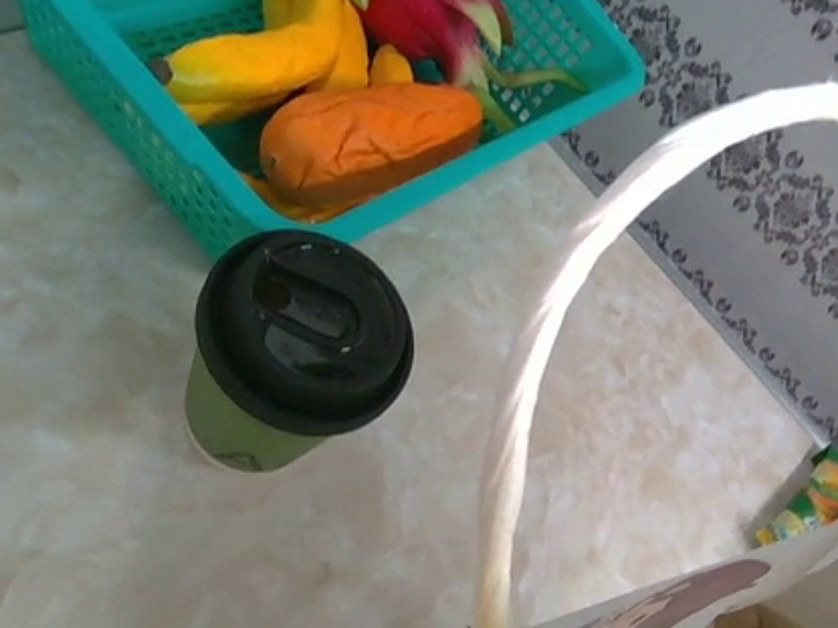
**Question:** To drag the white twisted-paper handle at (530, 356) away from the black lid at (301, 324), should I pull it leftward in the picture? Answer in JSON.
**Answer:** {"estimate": "no"}

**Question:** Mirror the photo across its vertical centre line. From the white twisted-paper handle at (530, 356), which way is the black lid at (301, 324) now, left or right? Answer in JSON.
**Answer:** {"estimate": "right"}

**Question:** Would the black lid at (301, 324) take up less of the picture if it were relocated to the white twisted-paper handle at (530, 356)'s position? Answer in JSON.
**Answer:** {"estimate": "no"}

